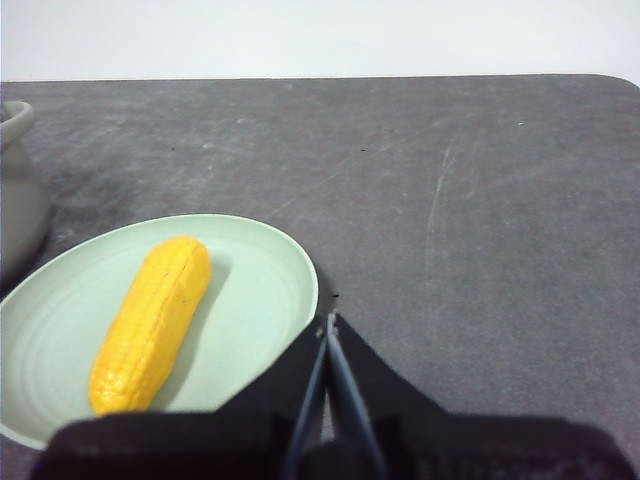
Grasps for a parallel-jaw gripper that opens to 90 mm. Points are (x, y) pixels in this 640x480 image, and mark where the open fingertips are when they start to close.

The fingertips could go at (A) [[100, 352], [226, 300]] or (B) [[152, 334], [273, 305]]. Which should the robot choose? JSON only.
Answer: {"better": "A", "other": "finger_hits_object"}

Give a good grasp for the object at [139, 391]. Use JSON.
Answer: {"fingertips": [[102, 339], [227, 307]]}

